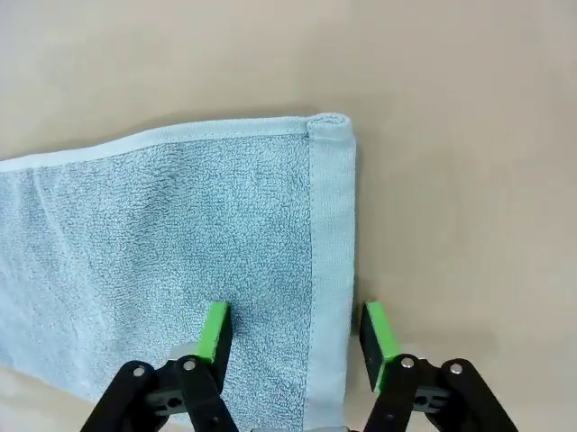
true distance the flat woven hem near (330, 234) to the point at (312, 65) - 7.1 cm
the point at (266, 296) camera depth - 14.8 cm
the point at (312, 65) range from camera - 12.2 cm
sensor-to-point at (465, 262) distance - 13.6 cm
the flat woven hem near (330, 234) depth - 13.9 cm
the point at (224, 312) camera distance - 13.4 cm
